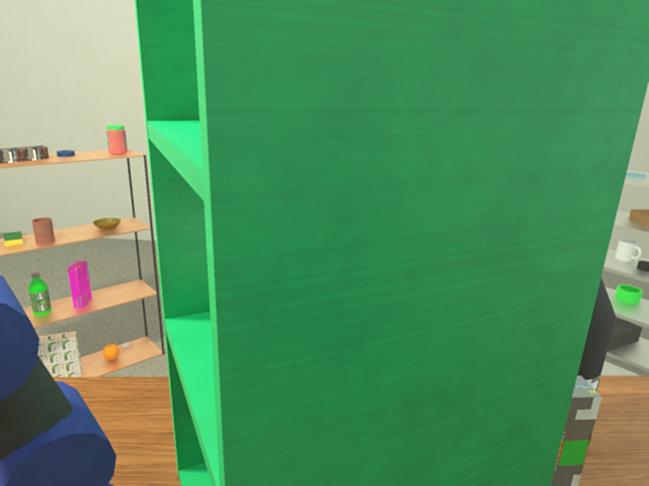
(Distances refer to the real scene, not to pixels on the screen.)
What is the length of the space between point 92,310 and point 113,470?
1687 millimetres

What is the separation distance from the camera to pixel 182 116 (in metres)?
0.480

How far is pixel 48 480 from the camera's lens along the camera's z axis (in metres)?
0.437

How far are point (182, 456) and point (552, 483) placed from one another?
1.454 feet

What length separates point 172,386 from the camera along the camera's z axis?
0.571 metres

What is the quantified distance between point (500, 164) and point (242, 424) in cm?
22.6

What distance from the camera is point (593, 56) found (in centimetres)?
30.9

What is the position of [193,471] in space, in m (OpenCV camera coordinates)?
(-0.168, 0.293, 0.613)

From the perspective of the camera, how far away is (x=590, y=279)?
385 millimetres

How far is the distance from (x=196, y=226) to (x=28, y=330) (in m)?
0.189

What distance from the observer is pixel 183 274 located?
533mm

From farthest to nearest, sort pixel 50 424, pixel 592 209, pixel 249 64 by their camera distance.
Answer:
pixel 50 424 → pixel 592 209 → pixel 249 64

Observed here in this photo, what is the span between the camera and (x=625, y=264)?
2006 mm

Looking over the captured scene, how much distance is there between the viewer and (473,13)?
26.1cm

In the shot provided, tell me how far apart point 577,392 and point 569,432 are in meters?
0.046

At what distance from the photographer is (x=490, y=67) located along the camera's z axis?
0.911 feet

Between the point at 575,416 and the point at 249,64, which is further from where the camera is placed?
the point at 575,416

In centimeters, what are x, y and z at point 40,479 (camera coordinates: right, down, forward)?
(-25.7, 21.4, 43.1)

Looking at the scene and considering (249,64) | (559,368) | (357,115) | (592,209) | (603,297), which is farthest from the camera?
(603,297)

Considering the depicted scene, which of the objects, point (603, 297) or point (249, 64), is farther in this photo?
point (603, 297)

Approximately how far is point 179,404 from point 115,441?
0.176 m

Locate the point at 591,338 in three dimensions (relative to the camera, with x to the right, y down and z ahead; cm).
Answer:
(32.0, 11.4, 57.1)
